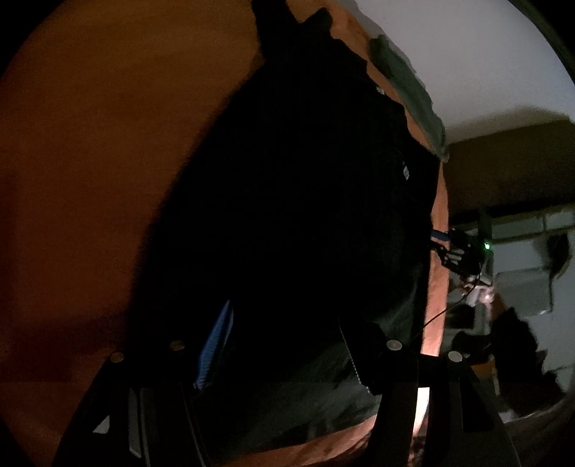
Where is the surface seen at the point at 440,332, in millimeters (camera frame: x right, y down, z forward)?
(613, 364, 668)

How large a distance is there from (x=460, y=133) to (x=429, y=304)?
147.0 cm

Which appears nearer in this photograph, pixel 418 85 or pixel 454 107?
pixel 418 85

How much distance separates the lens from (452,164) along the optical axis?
50.72 inches

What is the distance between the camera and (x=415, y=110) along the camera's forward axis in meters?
0.64

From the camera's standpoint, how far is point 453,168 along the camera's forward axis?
1.29 meters

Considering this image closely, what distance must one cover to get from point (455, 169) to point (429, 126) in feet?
2.94

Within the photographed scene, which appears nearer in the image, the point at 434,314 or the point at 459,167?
the point at 434,314

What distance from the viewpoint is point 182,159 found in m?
0.15

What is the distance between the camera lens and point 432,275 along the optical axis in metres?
0.58

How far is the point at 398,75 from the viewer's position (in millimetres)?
556

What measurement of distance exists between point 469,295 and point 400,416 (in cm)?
53.8

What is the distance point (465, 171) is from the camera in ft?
3.95

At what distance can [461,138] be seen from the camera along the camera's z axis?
1.18 metres

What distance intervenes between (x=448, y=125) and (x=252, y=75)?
1.66 meters

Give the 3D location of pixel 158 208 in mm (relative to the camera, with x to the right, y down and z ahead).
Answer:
(-89, -23, 135)

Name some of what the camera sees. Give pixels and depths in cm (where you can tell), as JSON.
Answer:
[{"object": "grey-green cloth", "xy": [410, 90], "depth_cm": 60.2}, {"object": "black garment", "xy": [288, 198]}, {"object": "white wall", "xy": [485, 65]}]

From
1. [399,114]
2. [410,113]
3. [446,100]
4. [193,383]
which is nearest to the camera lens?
[193,383]
